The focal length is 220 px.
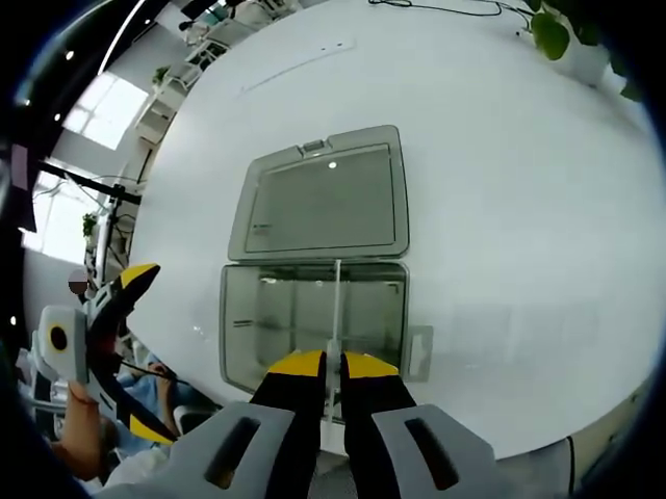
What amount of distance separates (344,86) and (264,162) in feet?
0.51

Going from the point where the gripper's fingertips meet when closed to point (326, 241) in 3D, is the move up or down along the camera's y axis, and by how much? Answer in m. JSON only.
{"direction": "up", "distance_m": 0.072}

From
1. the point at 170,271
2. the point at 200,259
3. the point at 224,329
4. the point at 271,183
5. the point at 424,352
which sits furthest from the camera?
the point at 170,271

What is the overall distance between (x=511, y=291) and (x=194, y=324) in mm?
380

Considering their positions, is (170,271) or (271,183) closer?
(271,183)

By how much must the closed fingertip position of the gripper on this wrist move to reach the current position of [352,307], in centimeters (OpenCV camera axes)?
(1.1, -1.8, 5.4)

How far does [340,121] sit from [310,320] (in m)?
0.22

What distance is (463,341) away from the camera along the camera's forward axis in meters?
0.14

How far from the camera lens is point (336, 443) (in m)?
0.16

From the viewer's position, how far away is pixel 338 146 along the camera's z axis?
18.6 centimetres

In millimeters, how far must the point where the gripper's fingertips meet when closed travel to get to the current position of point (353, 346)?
51

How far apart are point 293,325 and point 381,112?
0.24 meters

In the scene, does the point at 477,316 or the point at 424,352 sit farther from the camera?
the point at 477,316

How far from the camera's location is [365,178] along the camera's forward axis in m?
0.17

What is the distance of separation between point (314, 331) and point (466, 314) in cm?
13.0

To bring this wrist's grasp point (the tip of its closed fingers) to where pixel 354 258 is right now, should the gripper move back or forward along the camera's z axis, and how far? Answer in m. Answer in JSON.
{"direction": "forward", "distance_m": 0.021}

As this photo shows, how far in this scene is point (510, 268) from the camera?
0.436 feet

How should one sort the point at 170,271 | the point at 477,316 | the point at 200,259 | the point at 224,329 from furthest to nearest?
the point at 170,271
the point at 200,259
the point at 224,329
the point at 477,316

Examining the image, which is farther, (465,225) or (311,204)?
(311,204)

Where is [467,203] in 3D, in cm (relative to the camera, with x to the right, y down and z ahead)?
(11.1, -4.3, 15.6)

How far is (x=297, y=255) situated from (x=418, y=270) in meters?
0.10

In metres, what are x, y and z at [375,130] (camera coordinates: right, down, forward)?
(0.036, -0.108, 0.168)

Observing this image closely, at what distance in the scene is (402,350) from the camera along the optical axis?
0.12 metres

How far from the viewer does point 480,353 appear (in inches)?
5.16

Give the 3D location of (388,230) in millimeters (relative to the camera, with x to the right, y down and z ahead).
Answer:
(39, -17, 151)

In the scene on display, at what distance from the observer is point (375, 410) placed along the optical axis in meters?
0.06

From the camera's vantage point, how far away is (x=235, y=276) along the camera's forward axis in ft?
0.64
